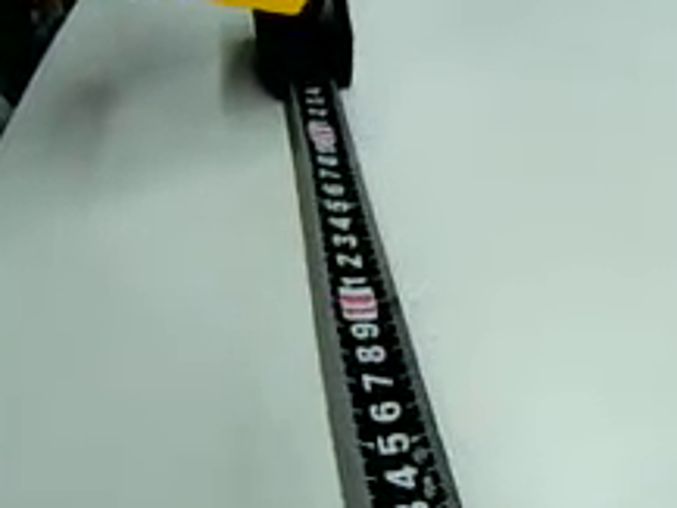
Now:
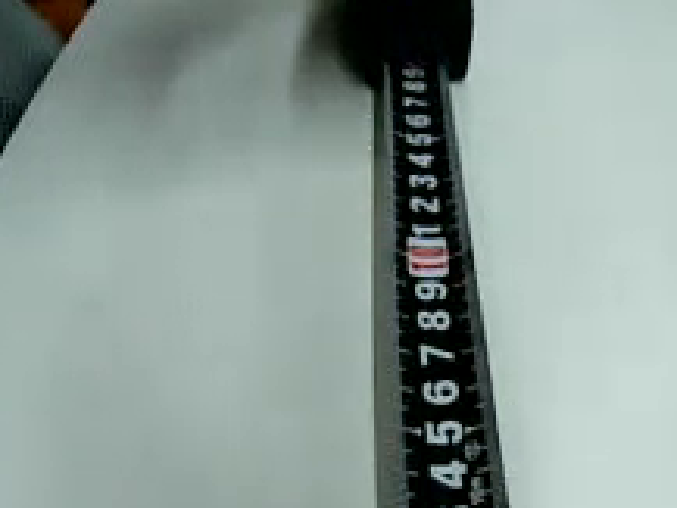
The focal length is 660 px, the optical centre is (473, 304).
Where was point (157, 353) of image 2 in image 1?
[151, 289]
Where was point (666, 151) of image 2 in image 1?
[522, 109]
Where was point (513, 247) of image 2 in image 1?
[416, 181]
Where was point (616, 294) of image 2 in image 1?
[498, 197]
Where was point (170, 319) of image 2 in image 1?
[157, 266]
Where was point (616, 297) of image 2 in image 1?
[498, 199]
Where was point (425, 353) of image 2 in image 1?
moved
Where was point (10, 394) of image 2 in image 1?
[23, 344]
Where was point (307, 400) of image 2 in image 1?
[278, 294]
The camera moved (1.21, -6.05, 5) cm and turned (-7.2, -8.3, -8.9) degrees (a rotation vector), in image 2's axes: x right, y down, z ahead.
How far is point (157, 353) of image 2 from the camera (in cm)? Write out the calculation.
Same point in image 1: (151, 289)
Lens distortion: too large to triangulate
Depth by eye: about 16.9 cm
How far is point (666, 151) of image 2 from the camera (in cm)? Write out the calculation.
Same point in image 1: (522, 109)
Lens distortion: too large to triangulate
Depth by eye: about 20.8 cm
